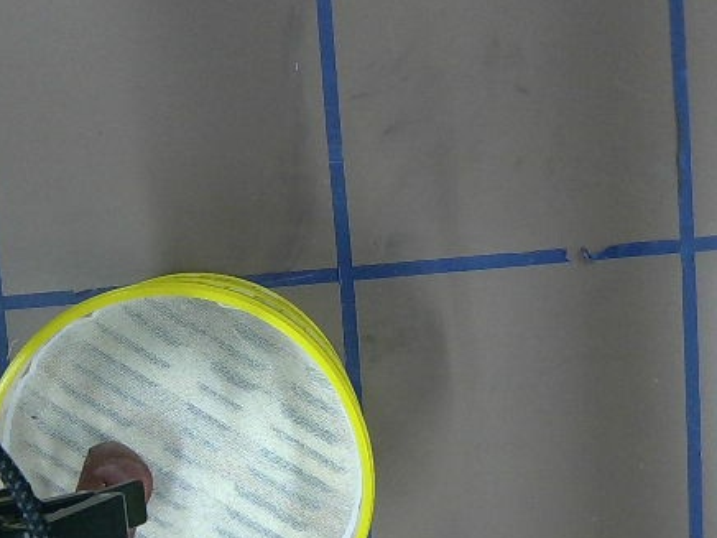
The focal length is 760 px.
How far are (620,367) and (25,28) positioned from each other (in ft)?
1.541

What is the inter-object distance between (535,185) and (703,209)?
11.8 centimetres

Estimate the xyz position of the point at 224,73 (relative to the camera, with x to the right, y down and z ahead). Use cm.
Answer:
(-9.1, -13.2, 51.6)

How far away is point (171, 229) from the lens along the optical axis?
20.38 inches

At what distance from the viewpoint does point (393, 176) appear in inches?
20.72

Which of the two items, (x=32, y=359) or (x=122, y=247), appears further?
(x=122, y=247)

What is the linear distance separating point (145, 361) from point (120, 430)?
0.144 ft

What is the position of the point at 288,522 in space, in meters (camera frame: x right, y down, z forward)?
(-0.041, 0.151, 0.444)

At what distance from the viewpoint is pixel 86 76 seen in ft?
1.672

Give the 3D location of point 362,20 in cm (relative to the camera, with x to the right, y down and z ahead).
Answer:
(0.2, -16.7, 52.0)

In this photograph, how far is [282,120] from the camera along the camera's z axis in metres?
0.520

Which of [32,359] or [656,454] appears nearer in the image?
[32,359]

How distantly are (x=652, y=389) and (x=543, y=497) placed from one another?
0.108 meters

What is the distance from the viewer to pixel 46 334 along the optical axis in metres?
0.402

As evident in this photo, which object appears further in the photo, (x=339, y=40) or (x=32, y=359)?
(x=339, y=40)

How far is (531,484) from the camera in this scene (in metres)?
0.543

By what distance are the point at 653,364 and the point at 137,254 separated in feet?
1.209

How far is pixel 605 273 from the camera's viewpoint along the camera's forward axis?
53.9 centimetres

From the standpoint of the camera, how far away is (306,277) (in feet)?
1.725

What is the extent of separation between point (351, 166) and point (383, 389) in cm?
15.6

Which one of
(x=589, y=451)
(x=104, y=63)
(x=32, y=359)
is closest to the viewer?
(x=32, y=359)

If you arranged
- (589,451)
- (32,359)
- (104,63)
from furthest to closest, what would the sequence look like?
(589,451) → (104,63) → (32,359)

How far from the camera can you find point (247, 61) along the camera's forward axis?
0.517m
